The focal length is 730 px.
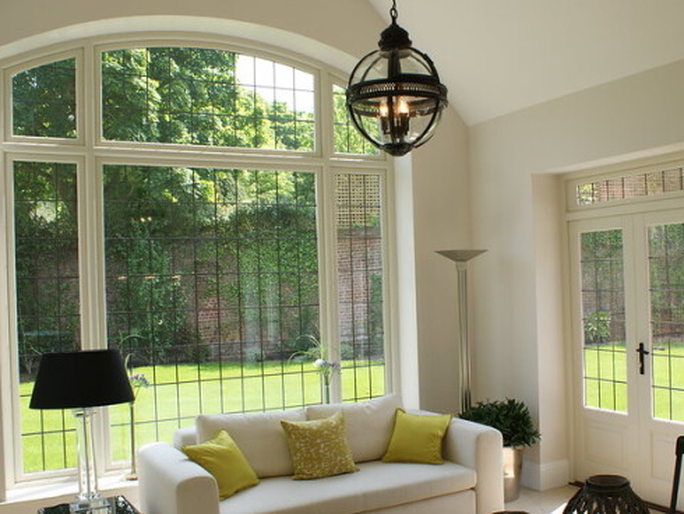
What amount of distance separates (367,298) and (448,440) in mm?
1495

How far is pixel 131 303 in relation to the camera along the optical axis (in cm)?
509

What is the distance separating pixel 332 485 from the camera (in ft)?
14.1

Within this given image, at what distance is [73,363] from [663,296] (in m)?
3.75

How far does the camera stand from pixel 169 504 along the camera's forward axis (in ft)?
12.4

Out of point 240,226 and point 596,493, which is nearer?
point 596,493

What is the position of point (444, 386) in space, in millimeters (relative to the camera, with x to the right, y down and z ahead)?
(823, 1037, 5867)

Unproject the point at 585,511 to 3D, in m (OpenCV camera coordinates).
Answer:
(0.83, 0.87, 2.49)

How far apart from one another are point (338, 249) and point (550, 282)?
1.65 m

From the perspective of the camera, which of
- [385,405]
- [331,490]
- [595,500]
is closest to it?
[595,500]

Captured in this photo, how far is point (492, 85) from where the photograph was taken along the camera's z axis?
558cm

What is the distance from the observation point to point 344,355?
5.80m

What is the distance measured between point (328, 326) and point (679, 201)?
103 inches

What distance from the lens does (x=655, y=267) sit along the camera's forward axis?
500 centimetres

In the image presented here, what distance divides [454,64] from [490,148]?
73 centimetres

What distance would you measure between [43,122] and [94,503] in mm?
2509

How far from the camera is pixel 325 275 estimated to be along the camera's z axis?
5.72 meters

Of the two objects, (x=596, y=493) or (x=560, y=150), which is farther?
(x=560, y=150)

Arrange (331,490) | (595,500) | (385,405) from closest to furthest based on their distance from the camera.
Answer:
1. (595,500)
2. (331,490)
3. (385,405)

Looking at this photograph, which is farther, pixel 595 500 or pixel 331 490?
pixel 331 490

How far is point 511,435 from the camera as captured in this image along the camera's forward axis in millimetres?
5201

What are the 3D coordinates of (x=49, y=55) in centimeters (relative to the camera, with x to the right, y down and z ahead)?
(-194, -134, 489)

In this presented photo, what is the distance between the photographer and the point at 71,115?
496 cm
